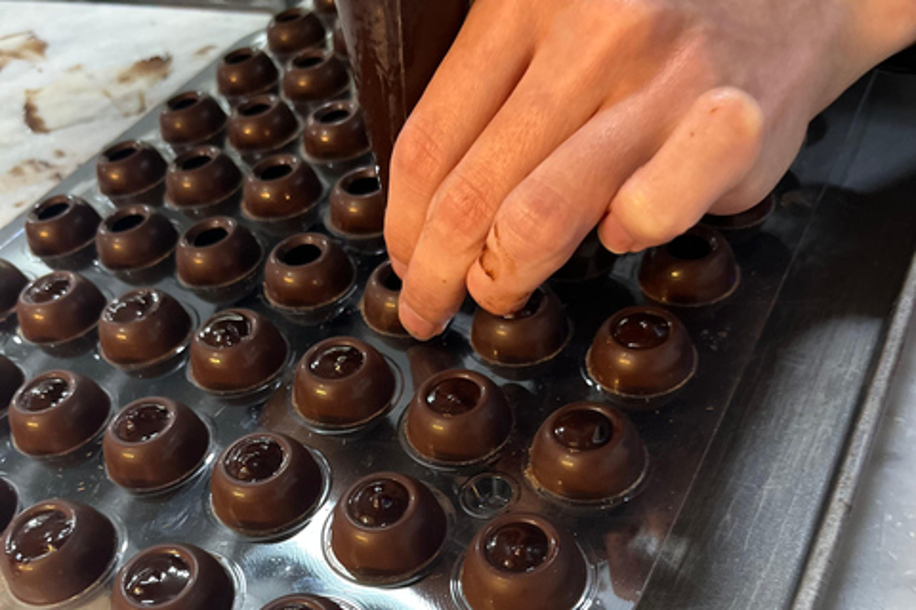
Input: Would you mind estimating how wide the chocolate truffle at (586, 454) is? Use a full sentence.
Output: A grasp on the chocolate truffle at (586, 454) requires a jaw opening of about 0.026 meters.
